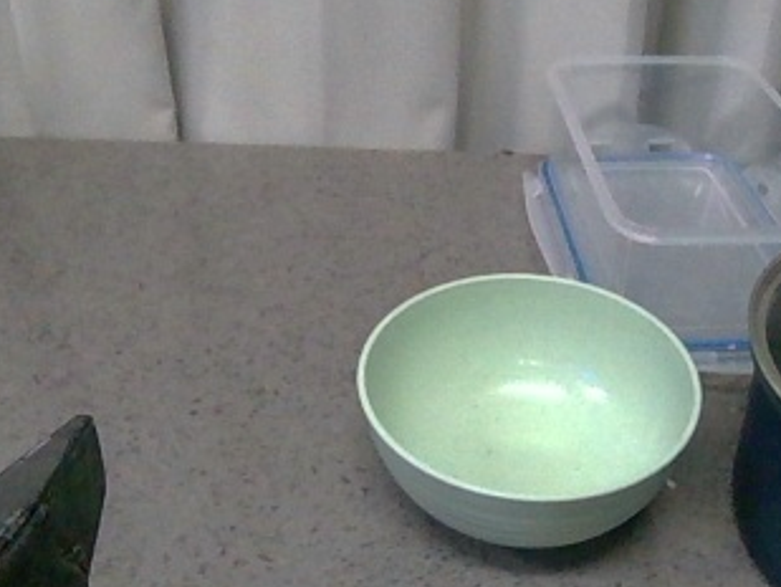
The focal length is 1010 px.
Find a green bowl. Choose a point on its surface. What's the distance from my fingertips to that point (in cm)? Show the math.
Where the fingertips would meet: at (494, 441), depth ≈ 10.0 cm
Green bowl: at (529, 403), depth ≈ 45.1 cm
Ahead = object depth − fingertip depth = 45.1 − 10.0 = 35.1 cm
Right of the fingertips ≈ 4.3 cm
Down from the fingertips ≈ 6.2 cm
Straight-line distance = √(ahead² + right² + down²) = √(35.1² + 4.3² + 6.2²) = 35.9 cm
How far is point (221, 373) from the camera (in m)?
0.485
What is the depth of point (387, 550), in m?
0.394
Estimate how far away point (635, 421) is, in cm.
42.4
